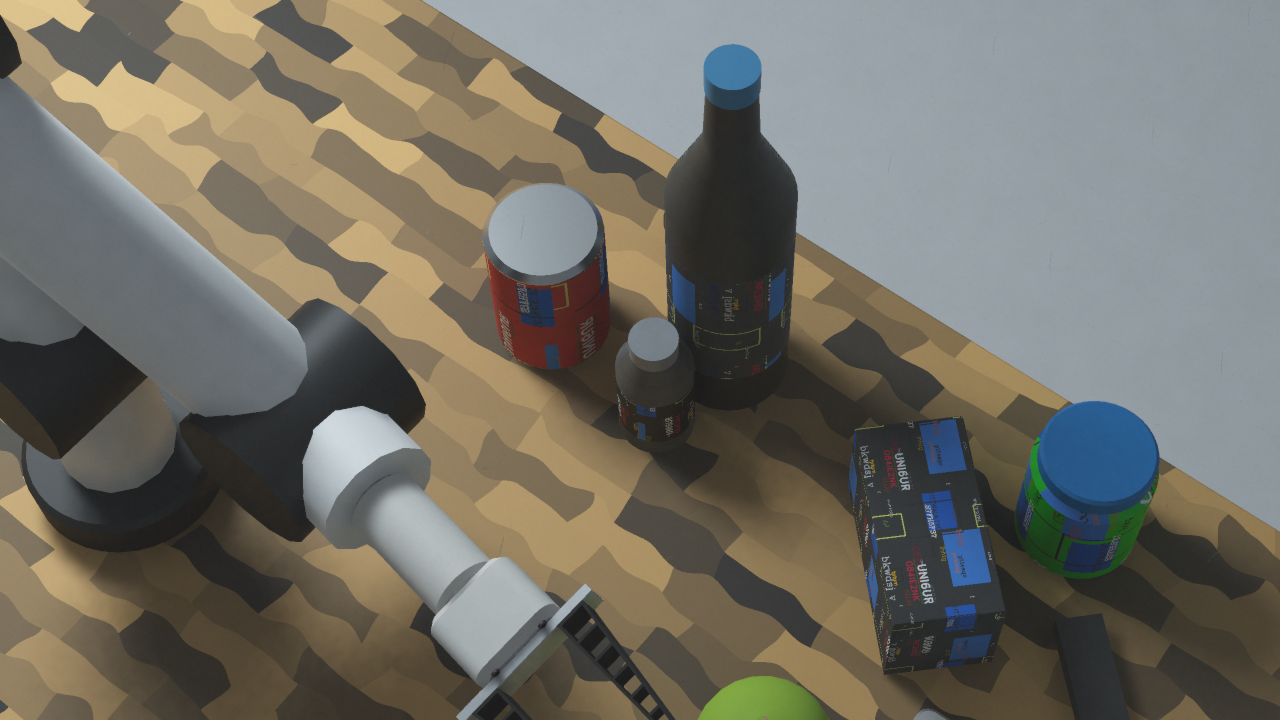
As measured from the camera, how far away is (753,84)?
109.4 cm

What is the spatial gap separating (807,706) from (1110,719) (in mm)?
183

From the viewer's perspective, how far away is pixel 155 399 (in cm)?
125.4

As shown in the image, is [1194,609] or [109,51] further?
[109,51]

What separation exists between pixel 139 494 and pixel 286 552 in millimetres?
95

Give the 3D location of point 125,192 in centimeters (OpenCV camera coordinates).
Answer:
(-26.4, -8.6, 108.6)

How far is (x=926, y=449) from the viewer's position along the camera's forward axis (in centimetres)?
123.8

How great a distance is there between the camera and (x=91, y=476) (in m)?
1.268

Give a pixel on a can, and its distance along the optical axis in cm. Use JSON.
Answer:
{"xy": [548, 275], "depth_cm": 126.4}

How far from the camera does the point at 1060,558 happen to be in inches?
49.26

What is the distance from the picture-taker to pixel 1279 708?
4.036 ft

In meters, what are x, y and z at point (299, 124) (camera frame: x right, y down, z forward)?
(-0.235, -0.162, 1.462)

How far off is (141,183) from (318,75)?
14.5 cm

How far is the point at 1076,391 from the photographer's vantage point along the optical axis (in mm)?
2161

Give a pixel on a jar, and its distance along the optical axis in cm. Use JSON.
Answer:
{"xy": [1087, 489], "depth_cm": 119.3}

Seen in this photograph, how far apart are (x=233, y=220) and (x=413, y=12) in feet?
0.683

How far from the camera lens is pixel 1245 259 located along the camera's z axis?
7.331 ft

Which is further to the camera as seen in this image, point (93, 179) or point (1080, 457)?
point (1080, 457)

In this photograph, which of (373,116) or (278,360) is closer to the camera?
(278,360)
